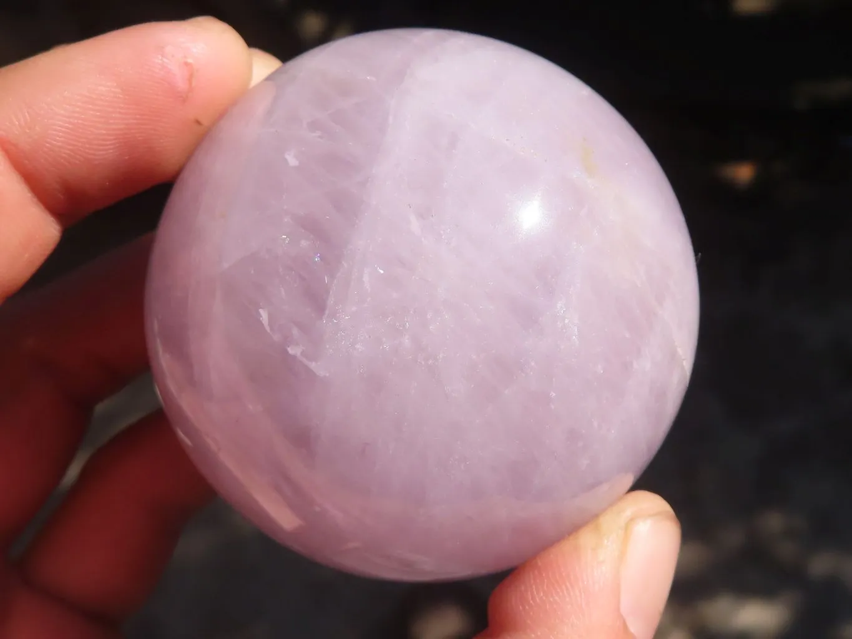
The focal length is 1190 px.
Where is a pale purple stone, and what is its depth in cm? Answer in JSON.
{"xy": [420, 307], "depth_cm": 12.7}
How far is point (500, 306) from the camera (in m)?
0.128
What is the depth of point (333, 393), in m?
0.128
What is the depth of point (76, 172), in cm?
17.0
